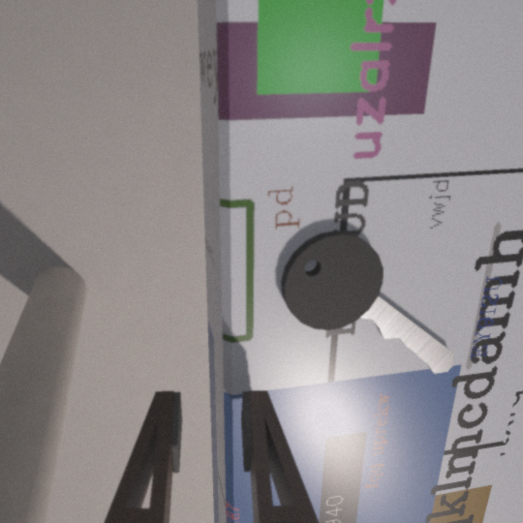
Operator: How far laterally do the gripper fingers have to travel to be aligned with the key?
1. right 3 cm 2. left 3 cm
Robot: 1. right 3 cm
Operator: how far is the surface at <420, 362> away from the gripper tips
1. 6 cm 2. 3 cm
Robot: 1. 6 cm
Operator: For the surface at <283, 366>, what's the left/right correction for the gripper?
Robot: right 2 cm
Operator: whats the distance to the surface at <229, 273> from the gripper fingers
1. 5 cm 2. 3 cm
Robot: 2. 3 cm
